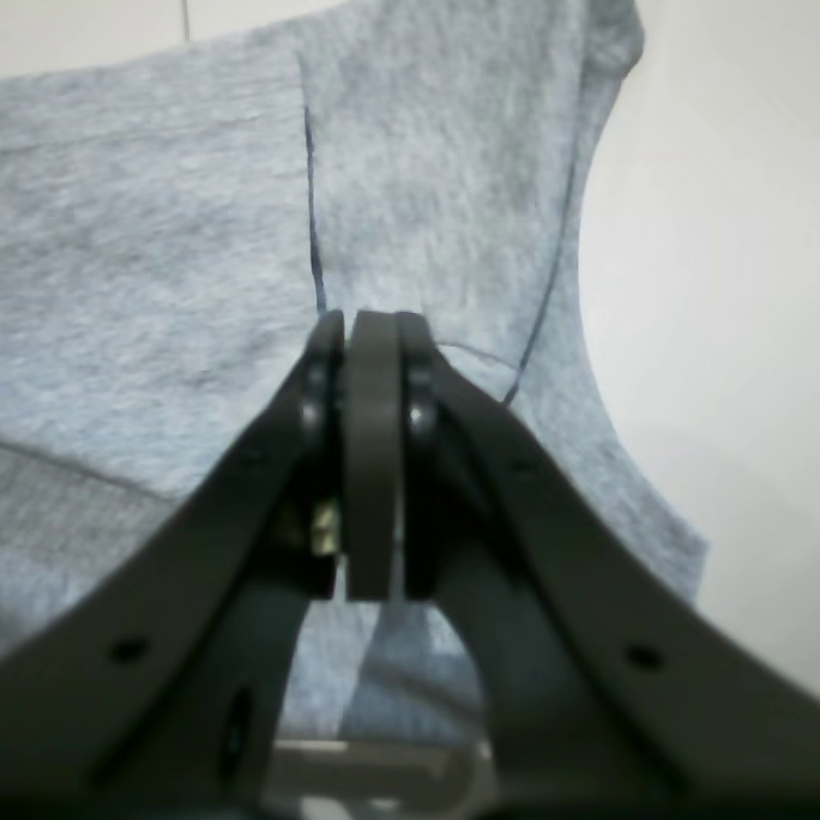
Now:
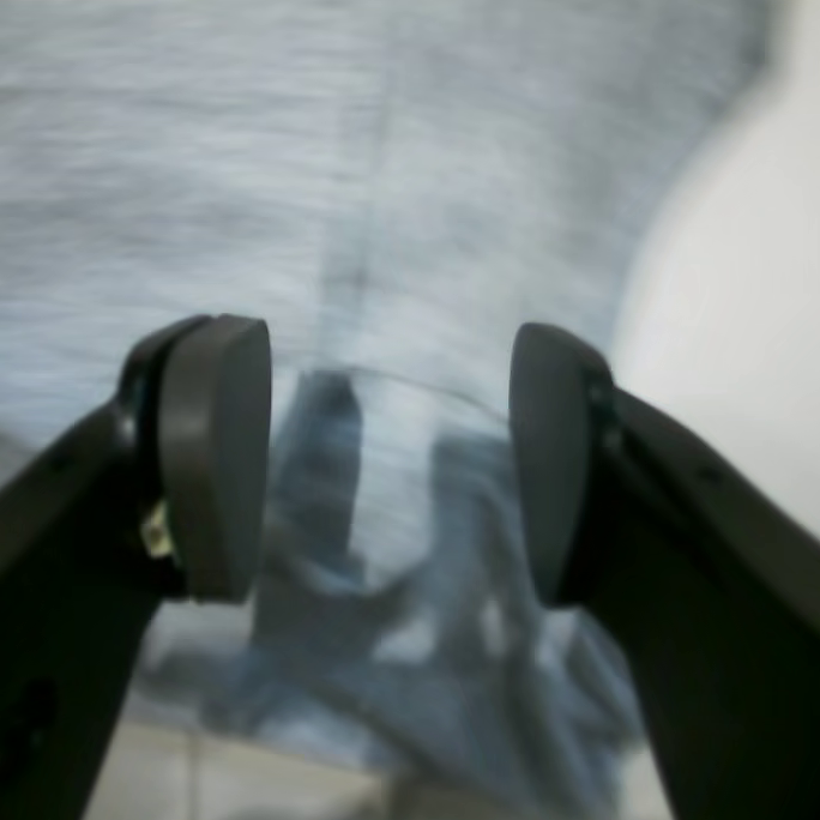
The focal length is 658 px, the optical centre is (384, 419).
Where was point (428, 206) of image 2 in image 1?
[366, 189]
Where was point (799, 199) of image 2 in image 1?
[686, 125]
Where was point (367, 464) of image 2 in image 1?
hidden
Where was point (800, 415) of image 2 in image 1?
[741, 310]
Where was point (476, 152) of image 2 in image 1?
[399, 137]
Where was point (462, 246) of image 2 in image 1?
[401, 216]
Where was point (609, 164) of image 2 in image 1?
[516, 126]
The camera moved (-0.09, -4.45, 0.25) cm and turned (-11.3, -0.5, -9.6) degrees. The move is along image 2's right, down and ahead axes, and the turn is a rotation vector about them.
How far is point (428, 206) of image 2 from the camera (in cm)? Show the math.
In image 1: (366, 189)
Lens distortion: small
Corrected for the turn = (366, 189) rotated by (11.3, 0.5, 9.6) degrees = (424, 32)
Disparity in y = 32 - 206 = -174 px
Pixels from centre = 32 - 419 = -387 px
Depth = (focal length * move down - pixels from centre * move ahead) / disparity = (658 * (-4.45) - (-387) * 0.25) / (-174) = (-2928.1 - (-96.75)) / (-174) = -2831.35 / (-174) = 16.3 cm
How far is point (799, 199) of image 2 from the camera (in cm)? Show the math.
In image 1: (686, 125)
Lens distortion: small
Corrected for the turn = (686, 125) rotated by (11.3, 0.5, 9.6) degrees = (788, 16)
Disparity in y = 16 - 199 = -183 px
Pixels from centre = 16 - 419 = -403 px
Depth = (focal length * move down - pixels from centre * move ahead) / disparity = (658 * (-4.45) - (-403) * 0.25) / (-183) = (-2928.1 - (-100.75)) / (-183) = -2827.35 / (-183) = 15.4 cm
